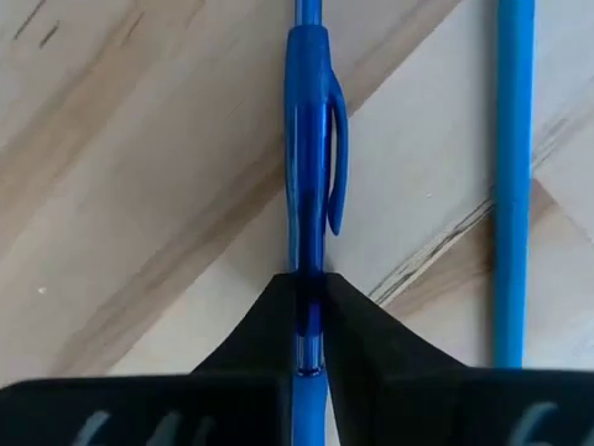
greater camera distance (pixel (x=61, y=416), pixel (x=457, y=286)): Pixel (x=457, y=286).
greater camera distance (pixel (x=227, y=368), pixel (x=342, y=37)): Pixel (x=342, y=37).
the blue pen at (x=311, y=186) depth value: 97 millimeters.
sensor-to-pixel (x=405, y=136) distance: 101 millimeters.
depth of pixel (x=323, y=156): 96 millimeters.
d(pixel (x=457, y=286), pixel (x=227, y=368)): 75 millimeters.
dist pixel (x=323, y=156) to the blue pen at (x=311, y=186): 8 millimeters.
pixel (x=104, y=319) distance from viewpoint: 111 millimeters.
